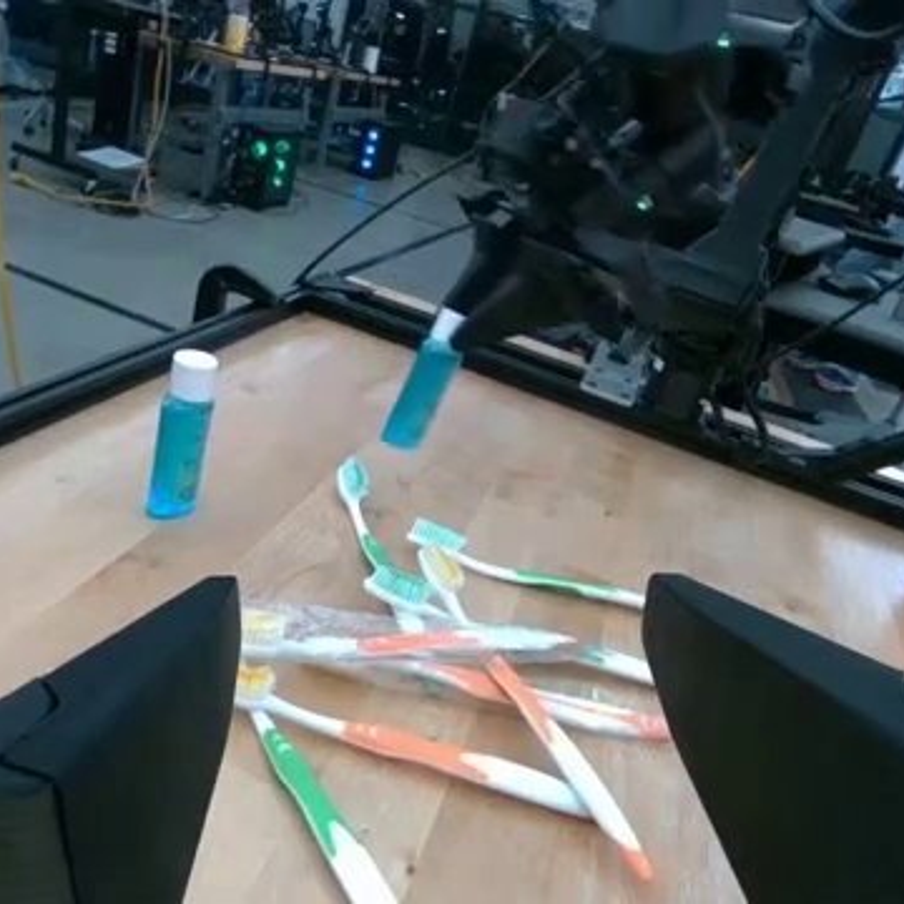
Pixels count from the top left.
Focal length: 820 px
For a grab at the centre of this view, which way would the grab be too far relative to the small blue bottle located at (192,385), right or left?
Answer: right
If you had to nudge the small blue bottle located at (192,385) into the gripper's reach, which direction, right or left, in the camera frame would you nudge it?
Answer: right
